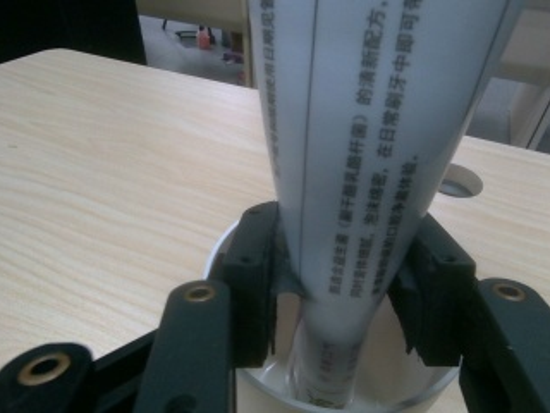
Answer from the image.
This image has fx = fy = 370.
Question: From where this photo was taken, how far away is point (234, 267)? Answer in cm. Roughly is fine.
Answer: Point (234, 267) sits about 7 cm away.

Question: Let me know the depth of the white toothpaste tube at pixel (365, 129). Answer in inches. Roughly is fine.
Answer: It's 2 in away.

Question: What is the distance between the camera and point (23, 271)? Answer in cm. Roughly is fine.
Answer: Somewhere near 23 cm.

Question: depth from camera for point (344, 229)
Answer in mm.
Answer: 61 mm, roughly.

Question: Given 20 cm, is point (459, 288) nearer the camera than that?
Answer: Yes.

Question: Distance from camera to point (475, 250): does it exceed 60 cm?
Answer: No.

